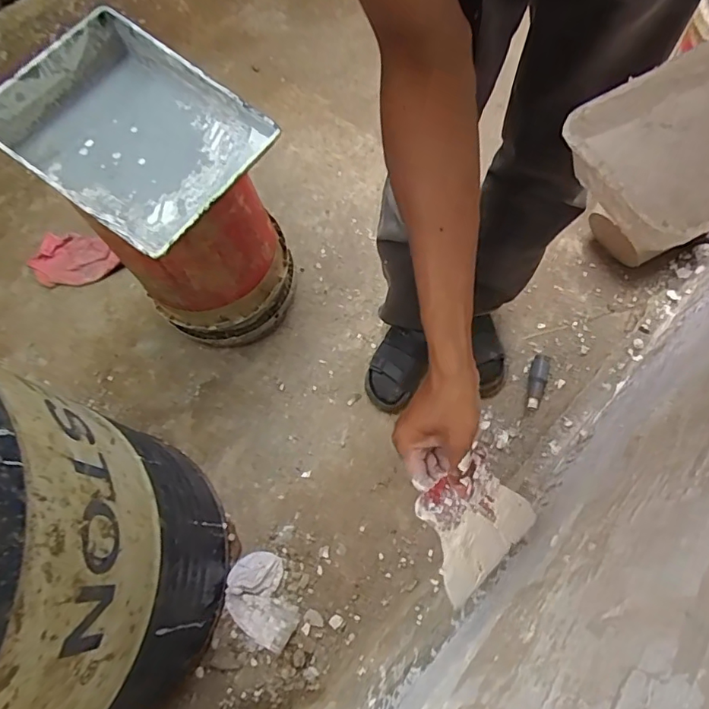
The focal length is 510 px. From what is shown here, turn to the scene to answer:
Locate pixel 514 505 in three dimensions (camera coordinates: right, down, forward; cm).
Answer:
(16.1, 15.0, 50.0)

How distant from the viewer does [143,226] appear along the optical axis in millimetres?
783

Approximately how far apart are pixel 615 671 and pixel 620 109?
14.07 inches

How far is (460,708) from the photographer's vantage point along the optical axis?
409 millimetres

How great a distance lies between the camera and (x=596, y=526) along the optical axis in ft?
1.460

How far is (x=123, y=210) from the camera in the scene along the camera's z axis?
79.5cm

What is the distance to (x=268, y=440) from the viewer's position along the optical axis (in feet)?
3.728

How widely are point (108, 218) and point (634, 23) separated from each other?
2.388 feet

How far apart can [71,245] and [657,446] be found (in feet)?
4.633

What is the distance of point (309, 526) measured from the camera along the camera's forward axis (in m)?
1.065

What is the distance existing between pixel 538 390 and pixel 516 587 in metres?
0.649

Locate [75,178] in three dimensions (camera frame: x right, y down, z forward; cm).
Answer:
(-42.5, -27.0, 81.9)

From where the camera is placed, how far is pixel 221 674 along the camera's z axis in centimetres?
98.7

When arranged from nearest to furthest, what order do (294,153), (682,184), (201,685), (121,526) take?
(682,184)
(121,526)
(201,685)
(294,153)

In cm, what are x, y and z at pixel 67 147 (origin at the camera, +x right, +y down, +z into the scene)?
(-45.2, -32.9, 84.6)

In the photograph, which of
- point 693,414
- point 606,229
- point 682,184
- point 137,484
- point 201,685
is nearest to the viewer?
point 682,184

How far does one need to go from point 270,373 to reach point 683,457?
922 mm

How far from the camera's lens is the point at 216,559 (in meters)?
1.006

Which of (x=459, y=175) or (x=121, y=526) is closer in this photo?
(x=459, y=175)

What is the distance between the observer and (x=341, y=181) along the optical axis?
1.418 m

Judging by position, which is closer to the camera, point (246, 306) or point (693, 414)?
point (693, 414)

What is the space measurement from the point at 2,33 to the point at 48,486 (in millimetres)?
2026

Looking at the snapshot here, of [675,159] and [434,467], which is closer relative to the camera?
[675,159]
